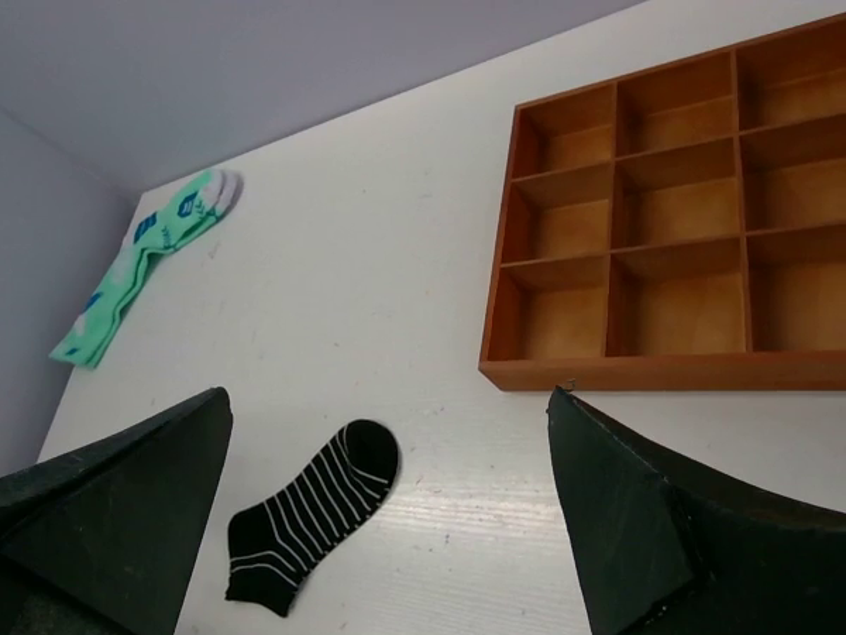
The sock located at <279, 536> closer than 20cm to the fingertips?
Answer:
No
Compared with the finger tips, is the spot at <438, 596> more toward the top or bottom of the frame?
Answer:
Bottom
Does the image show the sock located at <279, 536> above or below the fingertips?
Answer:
Below
